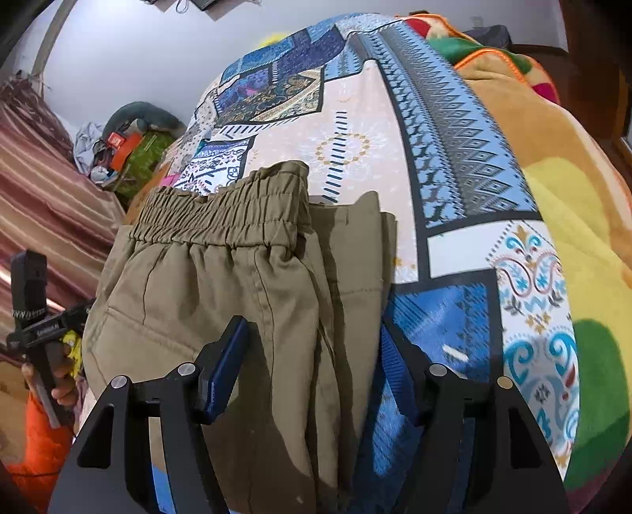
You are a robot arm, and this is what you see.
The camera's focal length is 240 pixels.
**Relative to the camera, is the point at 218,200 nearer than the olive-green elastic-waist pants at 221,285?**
No.

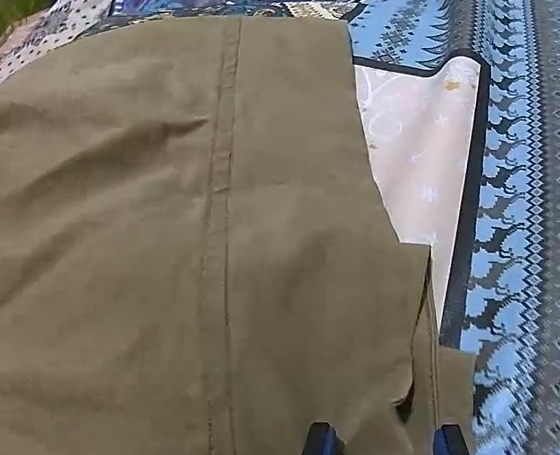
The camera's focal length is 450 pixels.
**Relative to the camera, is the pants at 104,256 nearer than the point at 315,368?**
No.

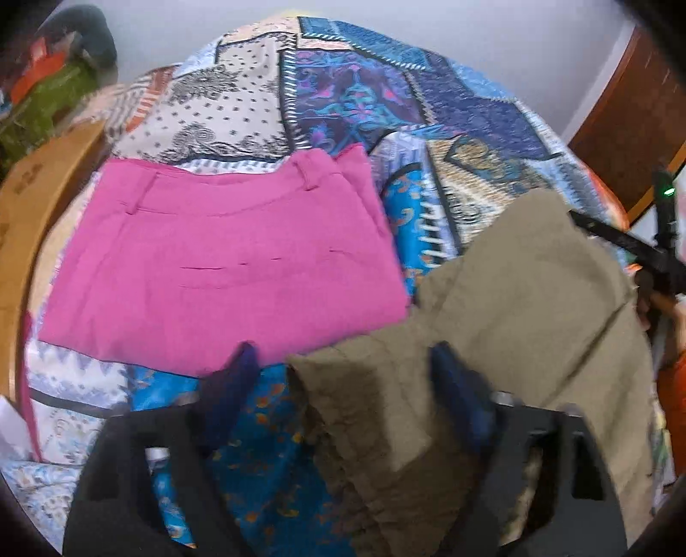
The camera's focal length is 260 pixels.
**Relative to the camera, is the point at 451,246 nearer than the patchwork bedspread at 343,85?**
Yes.

